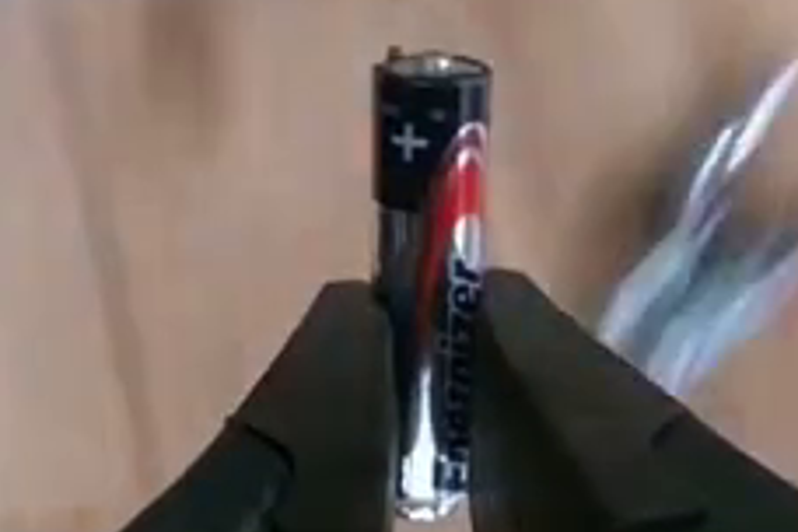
### What is the true length of the small battery, not its size in pixels (m)?
0.039

